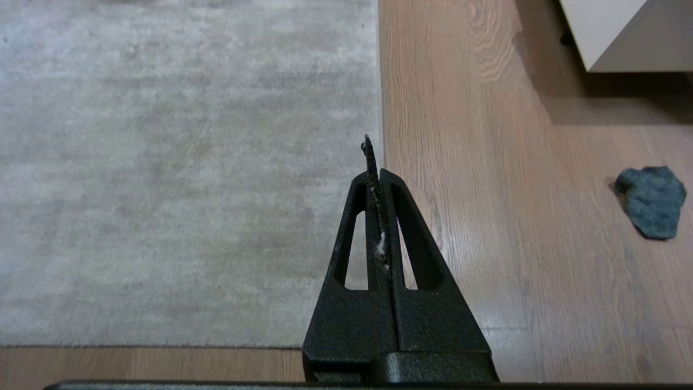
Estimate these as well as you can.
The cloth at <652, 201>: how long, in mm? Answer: ~161 mm
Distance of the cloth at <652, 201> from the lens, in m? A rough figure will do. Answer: ~0.74 m
